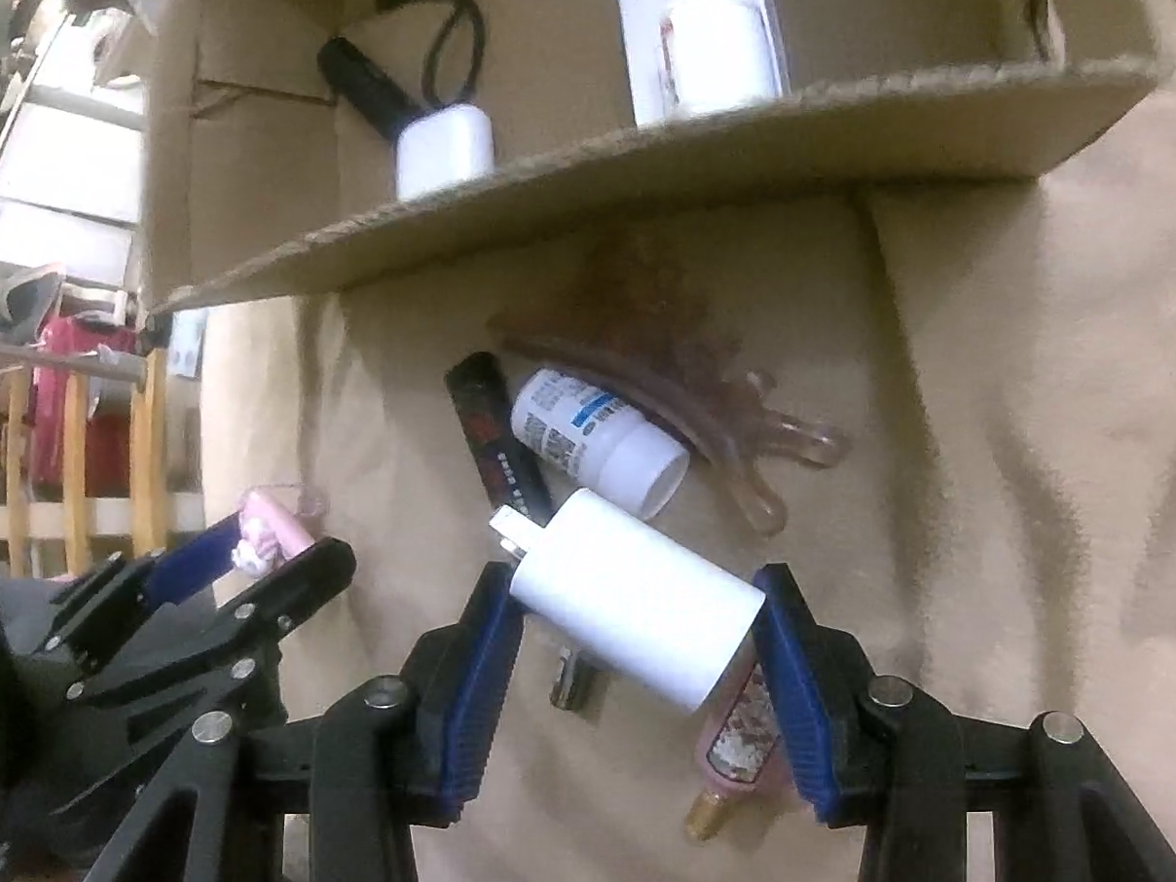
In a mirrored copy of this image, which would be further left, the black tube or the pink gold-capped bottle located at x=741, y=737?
the pink gold-capped bottle
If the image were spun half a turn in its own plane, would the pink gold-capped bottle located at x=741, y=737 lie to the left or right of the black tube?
left
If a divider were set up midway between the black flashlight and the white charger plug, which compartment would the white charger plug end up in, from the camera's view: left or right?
right
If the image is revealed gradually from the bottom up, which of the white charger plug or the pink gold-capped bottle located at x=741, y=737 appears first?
the pink gold-capped bottle
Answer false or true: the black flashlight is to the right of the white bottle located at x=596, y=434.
false
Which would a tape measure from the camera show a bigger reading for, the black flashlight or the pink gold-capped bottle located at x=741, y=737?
the black flashlight
